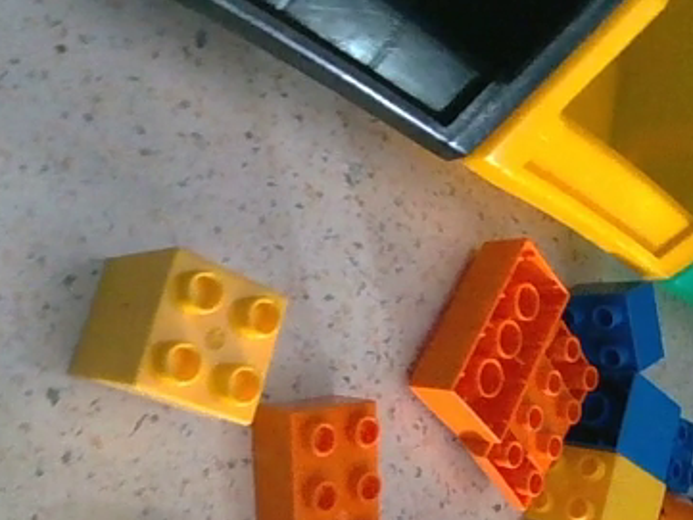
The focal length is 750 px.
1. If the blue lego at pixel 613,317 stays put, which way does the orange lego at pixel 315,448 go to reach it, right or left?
Right
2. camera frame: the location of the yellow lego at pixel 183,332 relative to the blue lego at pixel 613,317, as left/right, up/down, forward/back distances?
Left by 5.7 inches; down by 0.1 inches; back by 4.6 inches
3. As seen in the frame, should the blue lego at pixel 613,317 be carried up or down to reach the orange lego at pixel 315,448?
Down
